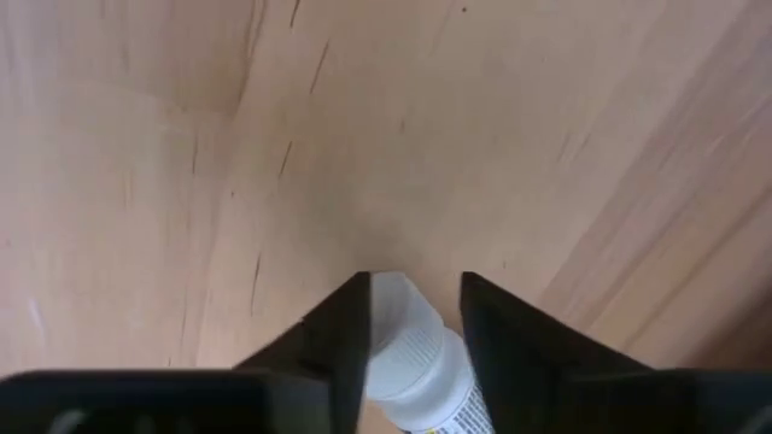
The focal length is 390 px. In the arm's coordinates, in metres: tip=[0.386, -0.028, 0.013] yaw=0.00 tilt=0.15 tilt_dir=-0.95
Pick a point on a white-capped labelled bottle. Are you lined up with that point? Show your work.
White-capped labelled bottle: at (417, 374)
Spot straight below the gripper: (409, 252)
Offset right in the picture ≈ 0.000 m
Offset up in the picture ≈ -0.027 m
Picture right, in the arm's axes = (cos(yaw), sin(yaw)) = (cos(0.00), sin(0.00)) = (1.000, 0.000)
Picture up, in the arm's axes = (-sin(yaw), cos(yaw)) = (0.000, 1.000)
Move = offset right * picture right + offset up * picture up = 0.000 * (1.000, 0.000) + (-0.027) * (0.000, 1.000) = (0.000, -0.027) m
New position = tip + move = (0.386, -0.028) + (0.000, -0.027) = (0.386, -0.055) m
Length of the move = sqrt(0.000^2 + (-0.027)^2) = 0.027 m
Lined up (within 0.02 m)? 0.027 >= 0.02, so no
